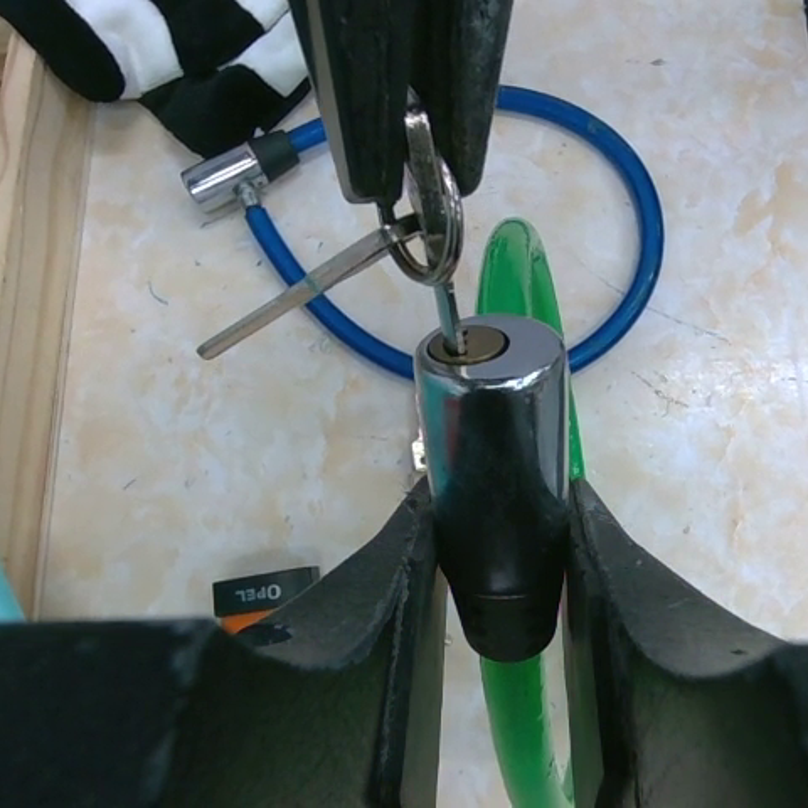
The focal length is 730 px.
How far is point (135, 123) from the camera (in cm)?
42.6
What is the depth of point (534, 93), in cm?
39.9
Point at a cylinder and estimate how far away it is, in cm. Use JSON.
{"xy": [492, 394], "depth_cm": 9.2}
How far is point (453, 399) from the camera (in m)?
0.093
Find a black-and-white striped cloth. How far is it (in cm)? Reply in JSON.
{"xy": [199, 58], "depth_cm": 41.4}
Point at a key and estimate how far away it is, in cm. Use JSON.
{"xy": [393, 234], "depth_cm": 9.2}
